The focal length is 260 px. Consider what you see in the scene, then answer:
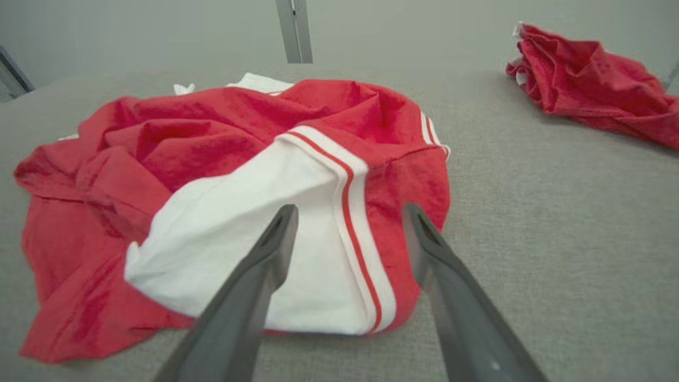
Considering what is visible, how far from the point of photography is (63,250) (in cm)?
17.4

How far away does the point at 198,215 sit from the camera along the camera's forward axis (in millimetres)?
121

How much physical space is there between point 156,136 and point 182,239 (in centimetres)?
10.6

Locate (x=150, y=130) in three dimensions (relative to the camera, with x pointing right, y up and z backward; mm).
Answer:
(-132, 42, -181)

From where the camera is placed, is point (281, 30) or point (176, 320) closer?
point (176, 320)

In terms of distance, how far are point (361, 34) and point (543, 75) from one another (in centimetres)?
53.9

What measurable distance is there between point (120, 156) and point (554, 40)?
14.54 inches

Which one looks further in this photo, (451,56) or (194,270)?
(451,56)

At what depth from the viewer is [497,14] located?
23.88 inches

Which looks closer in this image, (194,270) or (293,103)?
(194,270)

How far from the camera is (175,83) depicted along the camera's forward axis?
0.368m

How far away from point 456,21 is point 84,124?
0.745 m

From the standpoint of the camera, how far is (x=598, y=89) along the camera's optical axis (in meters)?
0.217

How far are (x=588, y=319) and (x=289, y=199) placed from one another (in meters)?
0.168

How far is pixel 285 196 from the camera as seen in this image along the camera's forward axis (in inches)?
4.82

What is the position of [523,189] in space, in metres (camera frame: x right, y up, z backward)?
(0.135, 0.000, -0.189)

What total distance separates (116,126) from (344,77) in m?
0.252

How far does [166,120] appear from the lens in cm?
18.1

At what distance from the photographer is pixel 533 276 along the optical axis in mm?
148

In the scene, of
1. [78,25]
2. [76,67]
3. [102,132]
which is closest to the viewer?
[102,132]

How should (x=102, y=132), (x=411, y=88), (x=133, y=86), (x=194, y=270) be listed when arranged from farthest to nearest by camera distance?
(x=133, y=86) > (x=411, y=88) > (x=102, y=132) > (x=194, y=270)

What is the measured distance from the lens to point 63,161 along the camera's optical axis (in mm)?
209

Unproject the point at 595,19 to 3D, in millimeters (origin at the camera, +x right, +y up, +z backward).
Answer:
(609, 404, -579)
